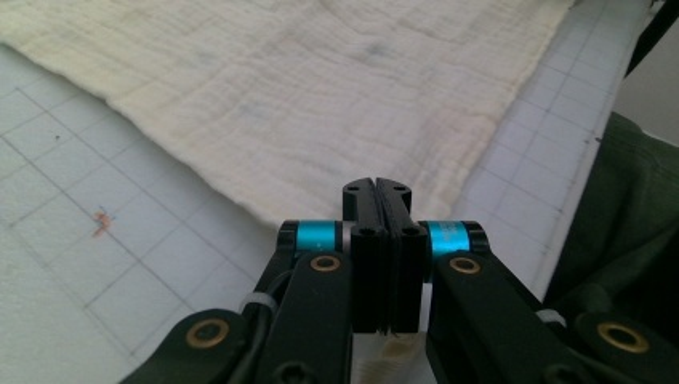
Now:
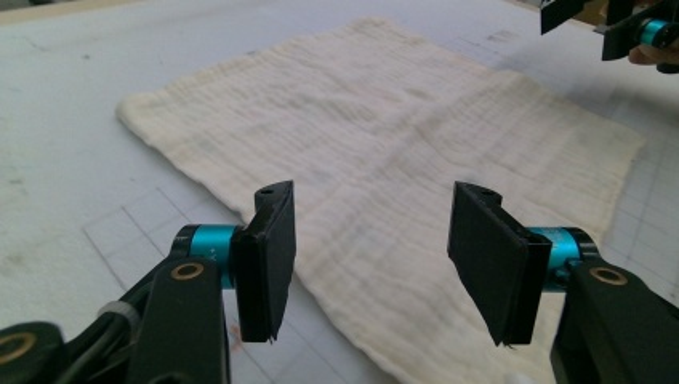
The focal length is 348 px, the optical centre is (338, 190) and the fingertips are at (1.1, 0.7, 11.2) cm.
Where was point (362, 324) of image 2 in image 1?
[246, 184]
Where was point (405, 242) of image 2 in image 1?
[296, 112]
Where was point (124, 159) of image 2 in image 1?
out of view
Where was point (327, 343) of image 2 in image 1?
[204, 220]
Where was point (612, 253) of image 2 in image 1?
[528, 104]
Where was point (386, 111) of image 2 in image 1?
out of view
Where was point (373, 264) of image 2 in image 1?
[260, 139]
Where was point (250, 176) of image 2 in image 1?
[122, 63]
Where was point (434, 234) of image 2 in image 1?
[329, 100]
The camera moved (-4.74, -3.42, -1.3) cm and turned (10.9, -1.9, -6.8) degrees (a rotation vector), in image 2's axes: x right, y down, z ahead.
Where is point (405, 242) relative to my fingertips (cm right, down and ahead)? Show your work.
Same point in image 1: (296, 112)
Lens distortion: small
With the camera's turn undone = (296, 112) rotated by (-10.9, 1.9, 6.8) degrees = (314, 176)
Parallax in x = 314 - 405 = -91 px
Pixels from centre = 314 - 338 = -24 px
Depth = (focal length · move right - pixels from centre · move ahead) / parallax = (348 · (-4.74) - (-24) · (-1.3)) / (-91) = (-1649.52 - 31.2) / (-91) = -1680.72 / (-91) = 18.5 cm
Right of the camera = (x - centre x) · depth / focal length = (405 - 338) · 18.5 / 348 = 3.6 cm
Down from the camera = (y - centre y) · depth / focal length = (242 - 190) · 18.5 / 348 = 2.8 cm
Offset = (right, down, depth) - fingertips = (3.6, 2.8, 18.5) - (1.1, 0.7, 11.2) = (2.5, 2.1, 7.3) cm
Between the fingers? no
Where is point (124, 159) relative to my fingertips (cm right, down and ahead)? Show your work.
Same point in image 1: out of view, so can't triangulate
Depth by eye ≈ 20.5 cm
Right of the camera = (x - centre x) · depth / focal length = (124 - 338) · 20.5 / 348 = -12.6 cm
Down from the camera = (y - centre y) · depth / focal length = (159 - 190) · 20.5 / 348 = -1.8 cm
Offset = (right, down, depth) - fingertips = (-12.6, -1.8, 20.5) - (1.1, 0.7, 11.2) = (-13.7, -2.5, 9.3) cm
Between the fingers? no
